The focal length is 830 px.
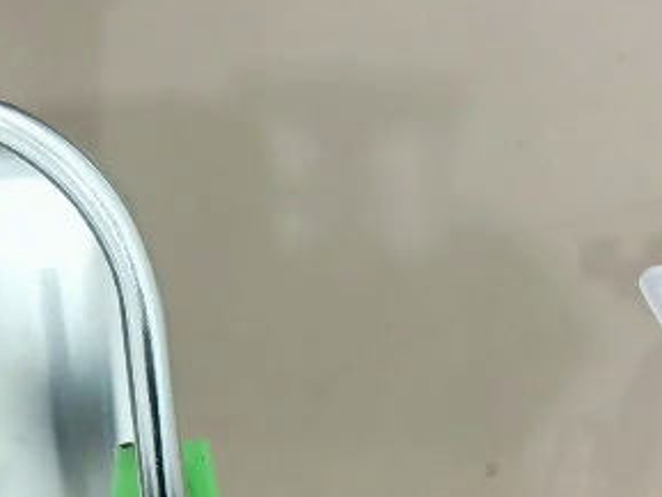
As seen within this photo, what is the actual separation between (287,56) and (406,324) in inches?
4.25

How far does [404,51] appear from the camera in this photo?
304mm

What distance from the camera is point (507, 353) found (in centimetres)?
31.0

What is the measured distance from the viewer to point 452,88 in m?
0.305

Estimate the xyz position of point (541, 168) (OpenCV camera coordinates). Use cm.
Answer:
(7.9, -3.0, 30.7)

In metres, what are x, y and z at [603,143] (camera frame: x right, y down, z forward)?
(0.104, -0.041, 0.306)

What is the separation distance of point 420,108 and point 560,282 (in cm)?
8.3

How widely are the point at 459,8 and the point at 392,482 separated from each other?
0.180 m

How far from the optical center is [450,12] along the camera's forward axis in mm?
304

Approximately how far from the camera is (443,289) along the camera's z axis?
30.9 centimetres

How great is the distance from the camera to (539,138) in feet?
1.004

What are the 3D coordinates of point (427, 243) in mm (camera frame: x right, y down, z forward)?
(36, -2, 308)

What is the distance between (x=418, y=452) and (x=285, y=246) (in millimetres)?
93

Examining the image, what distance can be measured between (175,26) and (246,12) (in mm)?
27

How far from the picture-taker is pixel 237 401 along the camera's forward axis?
0.310m

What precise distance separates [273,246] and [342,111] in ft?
0.183

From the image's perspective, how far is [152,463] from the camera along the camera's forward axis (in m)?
0.120

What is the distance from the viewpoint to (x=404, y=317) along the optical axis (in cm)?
30.9
